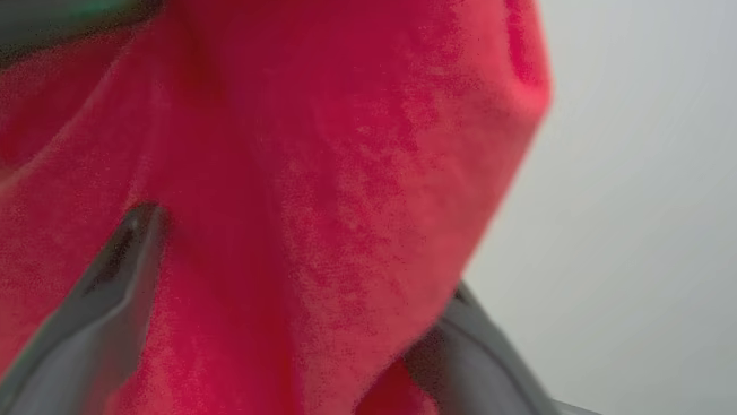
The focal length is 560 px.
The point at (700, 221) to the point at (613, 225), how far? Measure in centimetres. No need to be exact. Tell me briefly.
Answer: The estimated distance from the point at (613, 225) to the point at (700, 221) is 7 cm.
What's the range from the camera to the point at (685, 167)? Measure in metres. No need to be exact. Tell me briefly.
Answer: Looking through the camera, the point at (685, 167) is about 0.56 m away.
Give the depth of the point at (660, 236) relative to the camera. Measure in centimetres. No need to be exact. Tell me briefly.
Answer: The range from the camera to the point at (660, 236) is 60 cm.
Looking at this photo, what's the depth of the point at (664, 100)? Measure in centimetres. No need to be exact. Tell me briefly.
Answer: In this image, the depth of the point at (664, 100) is roughly 54 cm.
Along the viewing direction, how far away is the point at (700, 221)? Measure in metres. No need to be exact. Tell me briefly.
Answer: The point at (700, 221) is at a depth of 0.58 m.
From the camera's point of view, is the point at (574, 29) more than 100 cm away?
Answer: no
